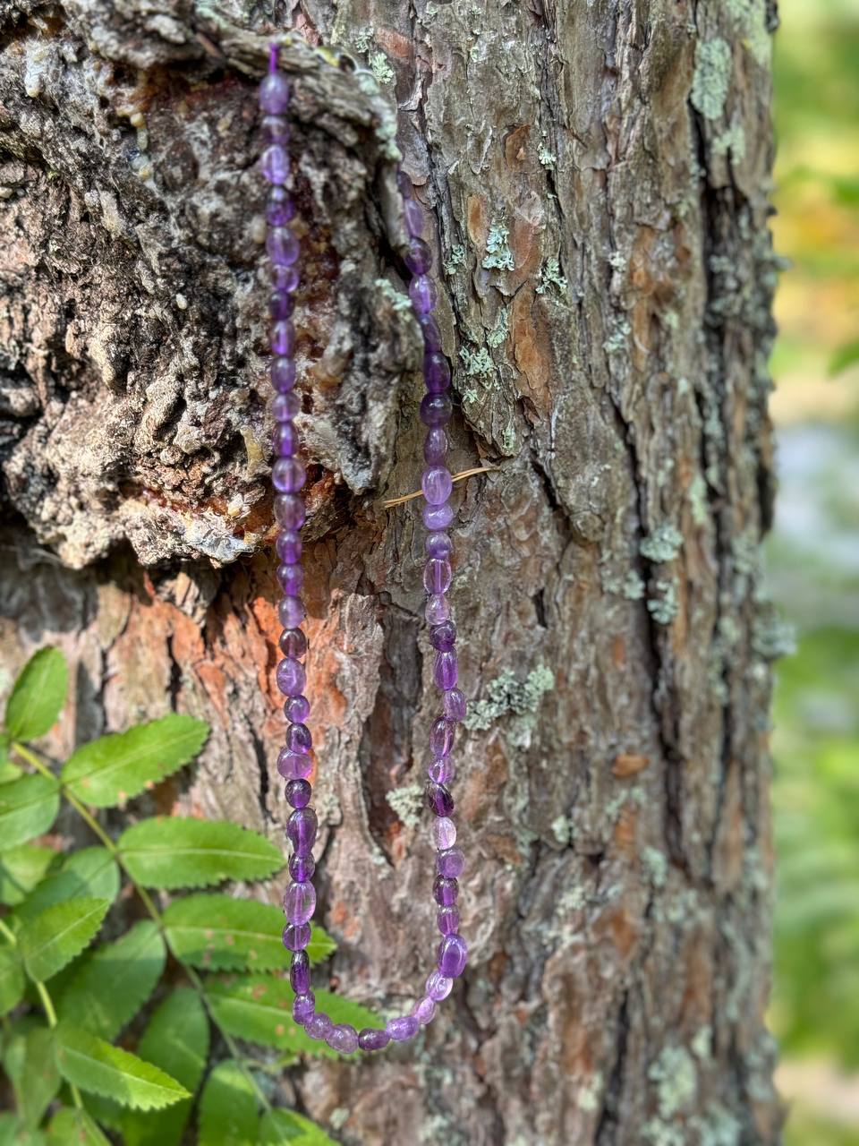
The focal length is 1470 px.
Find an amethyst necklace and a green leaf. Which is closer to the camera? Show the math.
Amethyst necklace: at (294, 608), depth ≈ 30.8 cm
Green leaf: at (195, 852), depth ≈ 34.5 cm
Comparison: 30.8 < 34.5
Closer: amethyst necklace
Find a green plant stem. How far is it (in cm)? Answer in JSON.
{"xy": [151, 912], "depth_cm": 35.1}
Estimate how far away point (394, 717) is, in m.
0.336
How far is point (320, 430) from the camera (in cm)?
29.6
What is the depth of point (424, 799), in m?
0.341
